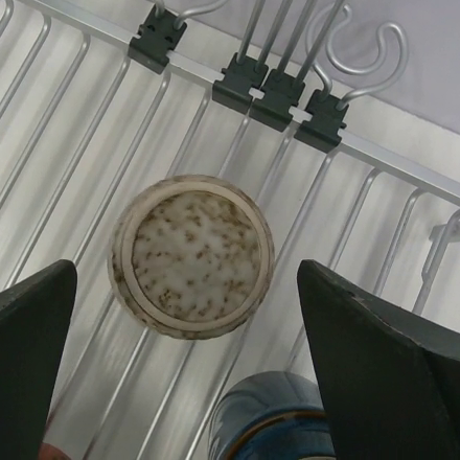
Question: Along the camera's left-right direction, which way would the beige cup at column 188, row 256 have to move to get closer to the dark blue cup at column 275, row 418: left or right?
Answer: right

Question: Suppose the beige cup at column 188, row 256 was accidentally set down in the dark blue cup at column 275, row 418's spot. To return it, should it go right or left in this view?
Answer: left

